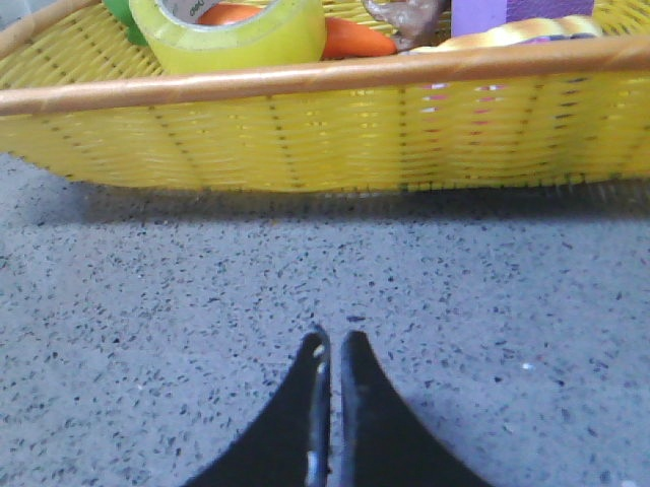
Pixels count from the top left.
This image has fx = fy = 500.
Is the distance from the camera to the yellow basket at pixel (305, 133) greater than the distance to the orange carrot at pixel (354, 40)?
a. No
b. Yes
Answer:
a.
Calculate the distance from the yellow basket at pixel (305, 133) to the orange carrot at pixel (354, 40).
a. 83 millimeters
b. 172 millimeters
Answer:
b.
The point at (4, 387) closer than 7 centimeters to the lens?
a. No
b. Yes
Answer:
a.
